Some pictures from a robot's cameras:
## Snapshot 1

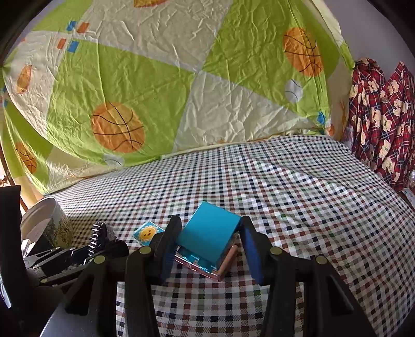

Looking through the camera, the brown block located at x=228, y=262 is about 142 millimeters away.
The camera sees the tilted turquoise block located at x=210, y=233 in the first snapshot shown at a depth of 99 millimeters.
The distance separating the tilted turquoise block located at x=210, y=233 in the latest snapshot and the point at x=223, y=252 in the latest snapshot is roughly 15 millimeters.
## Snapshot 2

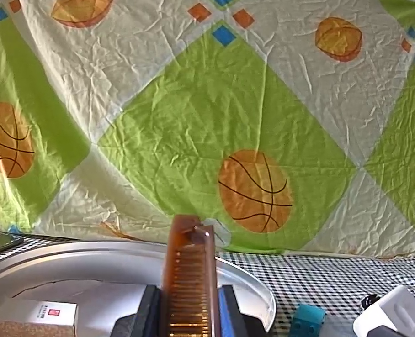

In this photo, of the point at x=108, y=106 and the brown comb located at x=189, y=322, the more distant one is the point at x=108, y=106.
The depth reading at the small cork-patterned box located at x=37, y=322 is 172 millimeters.
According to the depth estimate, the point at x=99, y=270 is 320 millimeters from the camera.
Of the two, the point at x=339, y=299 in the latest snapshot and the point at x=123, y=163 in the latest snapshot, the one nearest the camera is the point at x=339, y=299 in the latest snapshot.
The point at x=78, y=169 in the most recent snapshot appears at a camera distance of 510 millimeters.
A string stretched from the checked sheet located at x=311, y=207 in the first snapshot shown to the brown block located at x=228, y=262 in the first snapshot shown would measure 144 millimeters.
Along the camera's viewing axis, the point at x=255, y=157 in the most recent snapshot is 528 millimeters out.
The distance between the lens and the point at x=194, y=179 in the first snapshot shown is 320 millimeters.
